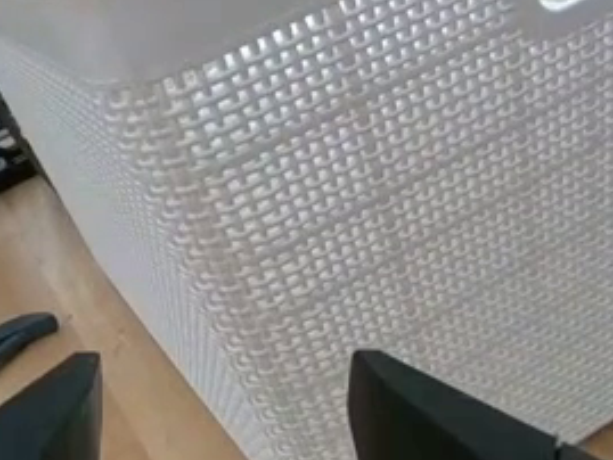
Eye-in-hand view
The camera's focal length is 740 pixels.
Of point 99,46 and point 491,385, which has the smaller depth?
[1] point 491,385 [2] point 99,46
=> 2
